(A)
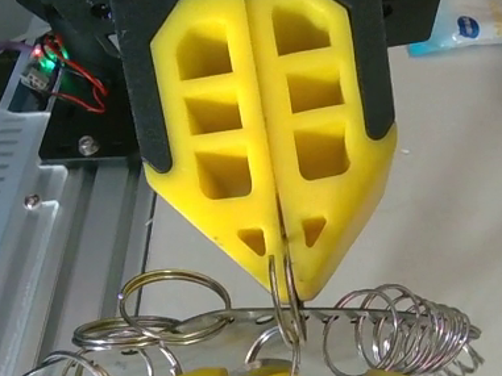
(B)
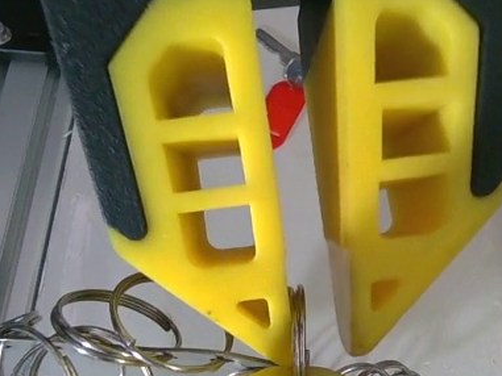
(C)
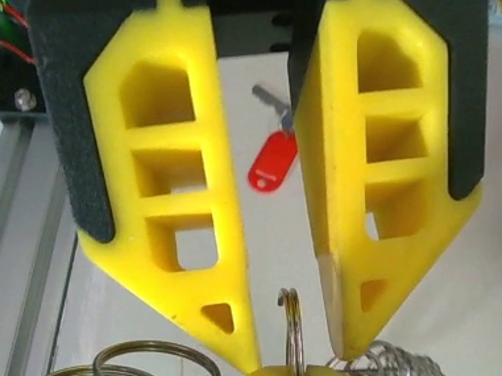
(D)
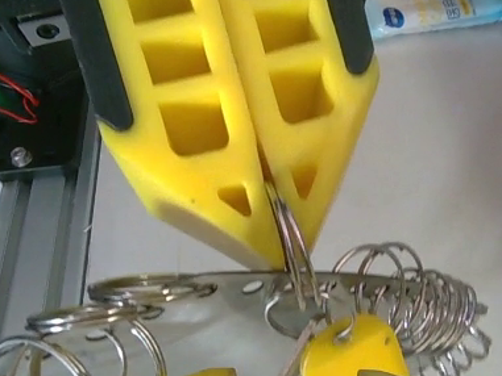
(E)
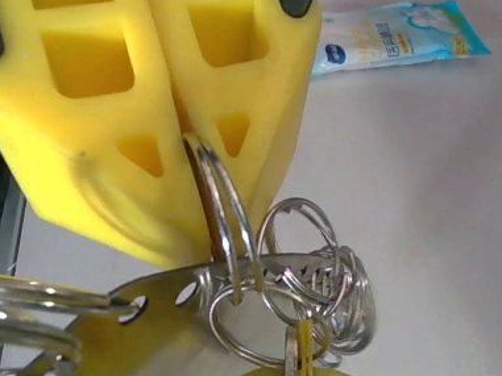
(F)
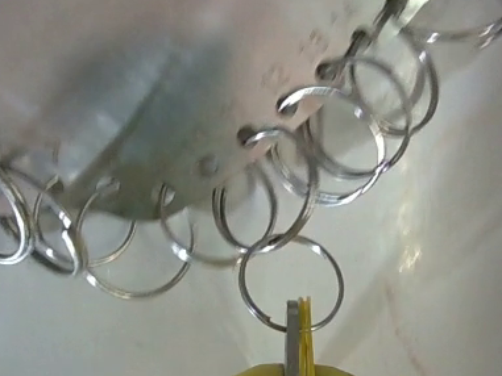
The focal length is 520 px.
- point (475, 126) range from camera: 4.5 inches
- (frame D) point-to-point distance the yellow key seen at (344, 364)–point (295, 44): 2.6 inches
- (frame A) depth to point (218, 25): 4.1 inches
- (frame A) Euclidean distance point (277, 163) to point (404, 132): 10.7 inches
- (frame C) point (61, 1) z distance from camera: 3.1 inches
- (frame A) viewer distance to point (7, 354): 11.1 inches
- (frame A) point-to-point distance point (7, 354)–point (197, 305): 4.1 inches
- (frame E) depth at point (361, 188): 13.5 inches
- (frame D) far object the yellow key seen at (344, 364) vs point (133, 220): point (133, 220)
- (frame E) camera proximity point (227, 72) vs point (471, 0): point (227, 72)
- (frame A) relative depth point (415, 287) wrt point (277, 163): 7.1 inches
